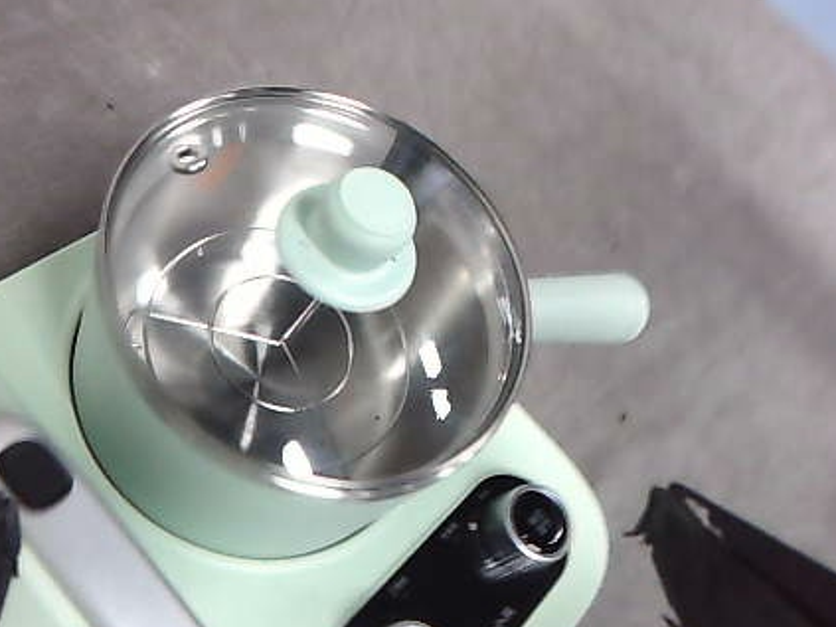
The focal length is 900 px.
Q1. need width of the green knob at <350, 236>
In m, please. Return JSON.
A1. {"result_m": 0.044}

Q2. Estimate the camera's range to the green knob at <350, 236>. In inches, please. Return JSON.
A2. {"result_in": 10.9}

